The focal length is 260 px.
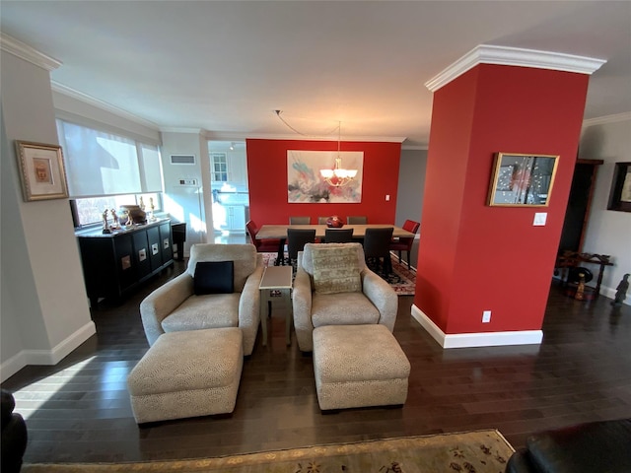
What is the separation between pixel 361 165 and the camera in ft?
19.6

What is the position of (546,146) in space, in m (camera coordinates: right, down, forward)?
(1.92, -0.75, 2.19)

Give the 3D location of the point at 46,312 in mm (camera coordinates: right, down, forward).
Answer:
(-2196, 624, 2156)

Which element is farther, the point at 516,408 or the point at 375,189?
the point at 375,189

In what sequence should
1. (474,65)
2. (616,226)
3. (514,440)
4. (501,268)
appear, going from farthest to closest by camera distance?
(616,226), (501,268), (474,65), (514,440)

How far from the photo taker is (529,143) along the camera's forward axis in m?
2.16

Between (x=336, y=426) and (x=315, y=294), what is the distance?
1.12m

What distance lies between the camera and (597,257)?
3730 millimetres

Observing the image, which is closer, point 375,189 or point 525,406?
point 525,406

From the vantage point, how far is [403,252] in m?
5.90

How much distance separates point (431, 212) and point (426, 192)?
24 centimetres

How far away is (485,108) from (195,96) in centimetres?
303

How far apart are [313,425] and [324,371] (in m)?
0.35

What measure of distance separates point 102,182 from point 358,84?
3.71 meters

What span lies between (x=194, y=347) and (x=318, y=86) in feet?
8.68

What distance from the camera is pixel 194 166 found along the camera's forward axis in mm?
5332

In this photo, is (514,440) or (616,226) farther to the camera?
(616,226)

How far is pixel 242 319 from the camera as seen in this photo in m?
2.15

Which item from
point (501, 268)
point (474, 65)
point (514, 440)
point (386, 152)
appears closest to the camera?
point (514, 440)

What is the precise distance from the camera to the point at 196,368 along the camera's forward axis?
162 centimetres

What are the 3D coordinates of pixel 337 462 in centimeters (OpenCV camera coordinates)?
(12, 124, 144)

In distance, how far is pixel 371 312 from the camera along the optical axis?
2.24 metres

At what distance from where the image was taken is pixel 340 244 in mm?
2826
